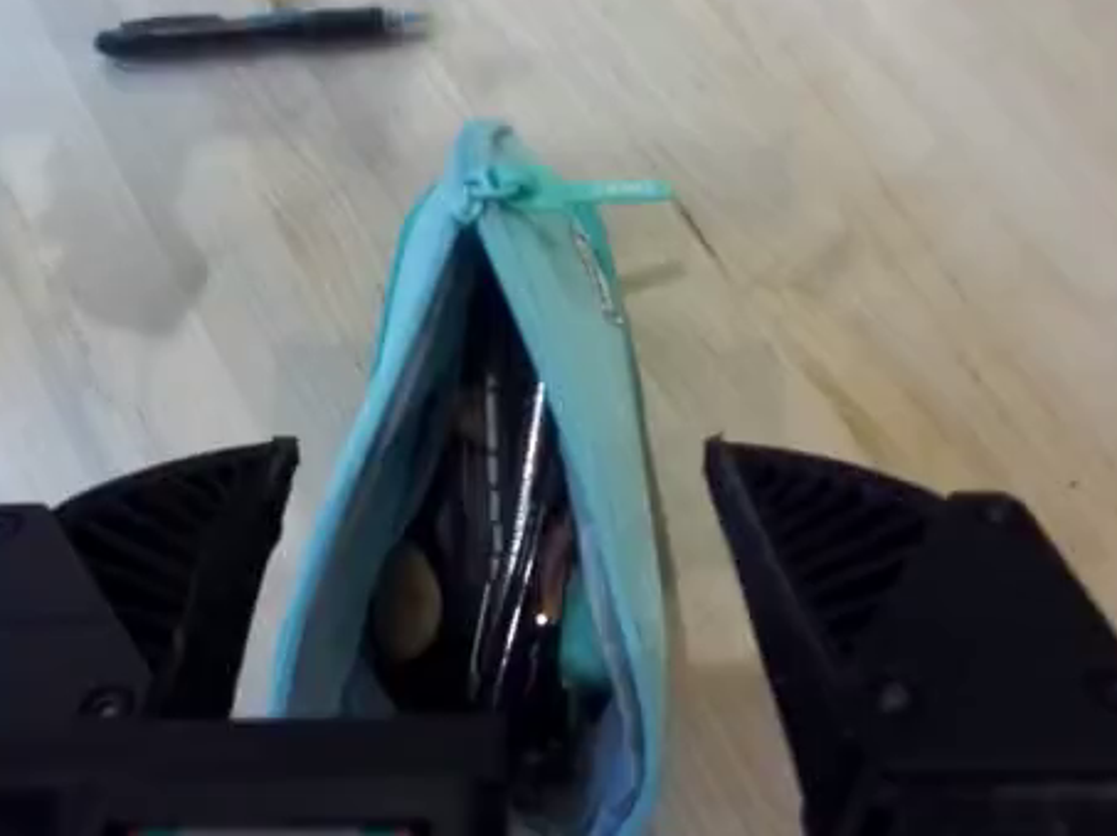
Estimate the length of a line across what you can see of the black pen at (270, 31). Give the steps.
Real span: about 14.2 cm
Opposite edges: (94, 40), (422, 25)
Span in pixels = sqrt((422 - 94)^2 + (40 - 25)^2) = 328 px
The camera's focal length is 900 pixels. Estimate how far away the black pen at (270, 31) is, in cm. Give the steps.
Distance from the camera = focal length * real span / span in pixels = 900 * 14.2 / 328 = 39.0 cm
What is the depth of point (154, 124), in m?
0.387
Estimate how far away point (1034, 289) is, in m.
0.318
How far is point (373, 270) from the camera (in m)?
0.357
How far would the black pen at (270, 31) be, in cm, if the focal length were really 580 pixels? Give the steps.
Distance from the camera = focal length * real span / span in pixels = 580 * 14.2 / 328 = 25.1 cm
